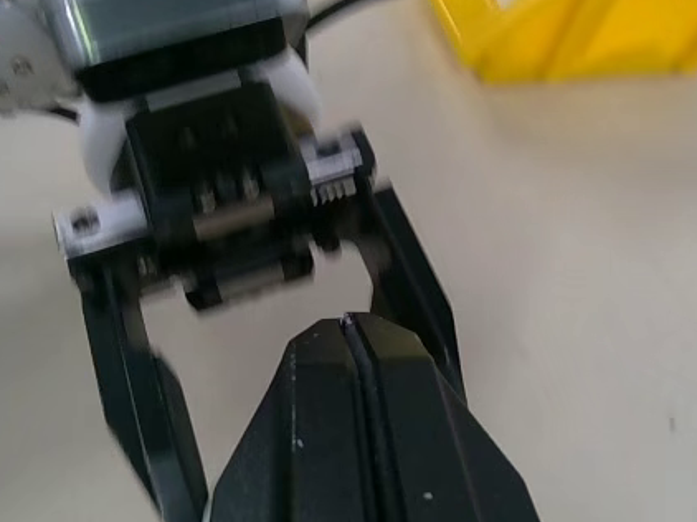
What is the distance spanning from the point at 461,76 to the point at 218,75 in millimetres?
220

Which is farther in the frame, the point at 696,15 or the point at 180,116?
the point at 696,15

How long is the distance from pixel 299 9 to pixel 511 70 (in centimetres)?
23.0

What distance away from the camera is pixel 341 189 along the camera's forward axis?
14.9 cm

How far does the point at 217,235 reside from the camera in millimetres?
145

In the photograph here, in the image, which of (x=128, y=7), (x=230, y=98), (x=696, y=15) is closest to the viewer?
(x=128, y=7)

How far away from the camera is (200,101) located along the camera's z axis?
0.451 feet

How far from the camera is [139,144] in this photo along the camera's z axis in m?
0.138

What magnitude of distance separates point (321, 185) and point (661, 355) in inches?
7.06

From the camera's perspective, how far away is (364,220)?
6.25 inches

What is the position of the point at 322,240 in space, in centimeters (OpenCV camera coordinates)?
(-0.7, -0.5, 16.4)

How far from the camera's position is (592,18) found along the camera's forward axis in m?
0.304

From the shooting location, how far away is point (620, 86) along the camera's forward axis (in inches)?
13.71

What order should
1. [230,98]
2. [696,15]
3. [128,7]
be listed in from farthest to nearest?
1. [696,15]
2. [230,98]
3. [128,7]

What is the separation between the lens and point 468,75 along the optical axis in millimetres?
334

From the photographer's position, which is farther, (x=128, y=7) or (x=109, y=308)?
(x=109, y=308)

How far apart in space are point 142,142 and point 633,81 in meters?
0.298

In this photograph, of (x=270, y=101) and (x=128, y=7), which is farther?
(x=270, y=101)

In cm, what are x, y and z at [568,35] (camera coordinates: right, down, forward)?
(10.2, -10.5, 31.1)

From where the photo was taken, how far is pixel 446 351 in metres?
0.144

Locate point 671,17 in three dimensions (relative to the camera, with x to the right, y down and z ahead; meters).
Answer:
(0.152, -0.115, 0.318)

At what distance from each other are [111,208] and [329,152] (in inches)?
2.00
